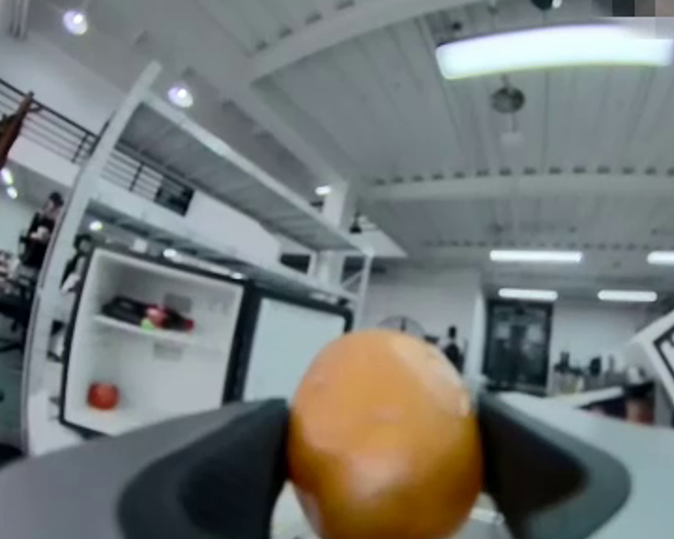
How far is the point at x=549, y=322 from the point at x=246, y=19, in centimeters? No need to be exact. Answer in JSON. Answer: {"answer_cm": 626}
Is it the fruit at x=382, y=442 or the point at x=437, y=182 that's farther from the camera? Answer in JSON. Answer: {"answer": "point at x=437, y=182"}
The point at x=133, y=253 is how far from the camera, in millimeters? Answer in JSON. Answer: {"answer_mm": 616}
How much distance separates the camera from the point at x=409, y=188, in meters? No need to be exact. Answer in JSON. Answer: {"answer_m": 2.90}
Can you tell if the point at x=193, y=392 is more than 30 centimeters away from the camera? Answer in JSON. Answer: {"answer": true}
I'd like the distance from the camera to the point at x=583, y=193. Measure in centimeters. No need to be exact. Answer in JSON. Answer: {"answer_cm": 197}
